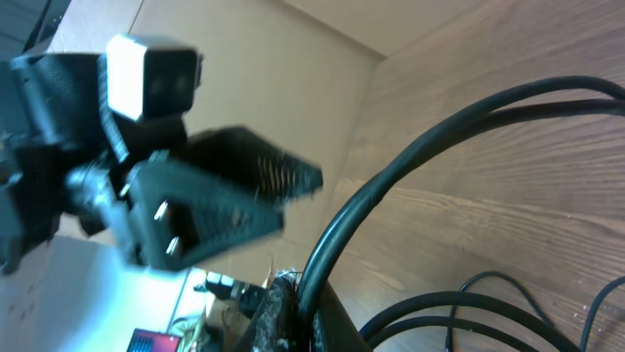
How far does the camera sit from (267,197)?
21.3cm

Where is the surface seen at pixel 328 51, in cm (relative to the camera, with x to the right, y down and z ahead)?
(5.6, -36.9, 95.2)

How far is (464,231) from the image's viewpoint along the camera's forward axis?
444 mm

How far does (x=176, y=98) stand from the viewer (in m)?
0.183

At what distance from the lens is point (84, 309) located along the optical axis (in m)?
3.148

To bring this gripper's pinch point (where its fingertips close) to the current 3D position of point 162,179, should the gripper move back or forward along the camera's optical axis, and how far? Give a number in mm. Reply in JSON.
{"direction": "forward", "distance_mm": 55}

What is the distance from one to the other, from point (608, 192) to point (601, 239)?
0.152ft

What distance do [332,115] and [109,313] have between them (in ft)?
11.336

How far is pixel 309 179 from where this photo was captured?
0.198 metres

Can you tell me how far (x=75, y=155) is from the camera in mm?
222

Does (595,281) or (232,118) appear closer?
(595,281)

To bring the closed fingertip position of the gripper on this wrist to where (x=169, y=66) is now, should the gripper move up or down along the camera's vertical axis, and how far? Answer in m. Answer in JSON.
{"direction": "up", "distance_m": 0.093}

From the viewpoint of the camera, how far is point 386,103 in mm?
828

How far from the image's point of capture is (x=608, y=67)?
33.9 centimetres

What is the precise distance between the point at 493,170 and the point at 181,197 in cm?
42.3

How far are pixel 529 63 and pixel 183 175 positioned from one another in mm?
492

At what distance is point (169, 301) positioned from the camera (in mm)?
3324

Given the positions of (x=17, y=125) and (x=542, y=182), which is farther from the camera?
(x=542, y=182)

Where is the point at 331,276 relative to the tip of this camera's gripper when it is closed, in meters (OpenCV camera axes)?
(0.053, 0.213, 0.677)

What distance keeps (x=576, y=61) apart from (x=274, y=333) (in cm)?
48.2

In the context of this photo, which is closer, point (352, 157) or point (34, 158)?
point (34, 158)

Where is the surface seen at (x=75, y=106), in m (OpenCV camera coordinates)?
(-0.153, -0.044, 0.205)

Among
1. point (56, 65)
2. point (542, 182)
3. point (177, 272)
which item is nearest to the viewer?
point (177, 272)

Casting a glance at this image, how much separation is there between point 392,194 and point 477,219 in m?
0.230

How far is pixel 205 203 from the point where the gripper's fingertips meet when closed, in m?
0.078

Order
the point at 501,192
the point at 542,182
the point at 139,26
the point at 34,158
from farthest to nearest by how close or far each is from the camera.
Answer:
1. the point at 139,26
2. the point at 501,192
3. the point at 542,182
4. the point at 34,158

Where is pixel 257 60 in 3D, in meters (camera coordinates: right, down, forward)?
(-0.150, -0.326, 0.904)
